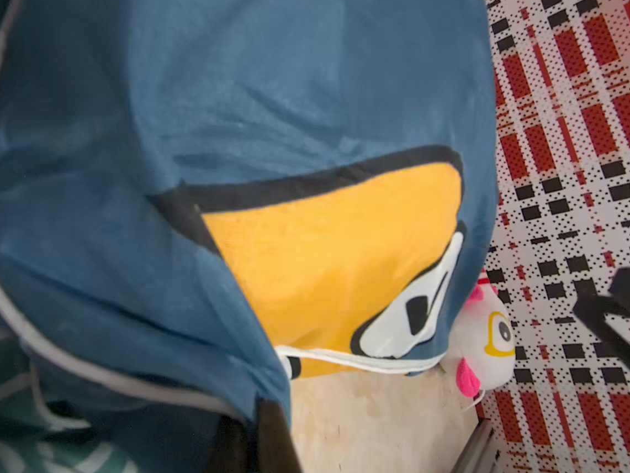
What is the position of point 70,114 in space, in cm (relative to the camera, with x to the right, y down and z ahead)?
(-5.3, -2.5, 7.1)

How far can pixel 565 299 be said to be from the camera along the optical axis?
618 millimetres

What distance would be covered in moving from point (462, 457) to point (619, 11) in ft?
1.946

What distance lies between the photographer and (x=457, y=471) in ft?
1.609

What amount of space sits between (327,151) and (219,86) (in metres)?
0.040

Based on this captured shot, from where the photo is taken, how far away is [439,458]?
0.464m

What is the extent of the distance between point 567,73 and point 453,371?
1.456 feet

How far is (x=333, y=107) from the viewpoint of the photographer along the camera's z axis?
0.369 ft

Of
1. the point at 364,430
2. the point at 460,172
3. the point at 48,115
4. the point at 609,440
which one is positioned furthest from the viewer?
the point at 609,440

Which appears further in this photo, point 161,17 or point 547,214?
point 547,214

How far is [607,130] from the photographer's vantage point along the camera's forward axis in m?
0.588

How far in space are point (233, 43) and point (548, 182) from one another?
65.0cm

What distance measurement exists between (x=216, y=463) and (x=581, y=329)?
66.4cm

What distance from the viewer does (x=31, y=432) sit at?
10.1cm

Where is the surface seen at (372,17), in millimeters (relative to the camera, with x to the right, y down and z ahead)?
(18, -69, 126)

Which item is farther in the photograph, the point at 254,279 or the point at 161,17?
the point at 254,279

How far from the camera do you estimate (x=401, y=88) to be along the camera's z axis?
14.0 cm

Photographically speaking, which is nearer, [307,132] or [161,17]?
[161,17]

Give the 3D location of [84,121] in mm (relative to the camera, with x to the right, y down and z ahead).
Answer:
(-50, -23, 71)

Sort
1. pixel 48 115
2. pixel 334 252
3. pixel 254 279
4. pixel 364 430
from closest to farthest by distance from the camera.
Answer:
pixel 48 115 → pixel 254 279 → pixel 334 252 → pixel 364 430

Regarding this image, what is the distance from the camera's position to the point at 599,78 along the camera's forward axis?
1.936 ft

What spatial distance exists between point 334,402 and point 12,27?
29.3cm

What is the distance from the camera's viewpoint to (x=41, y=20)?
7.1 centimetres
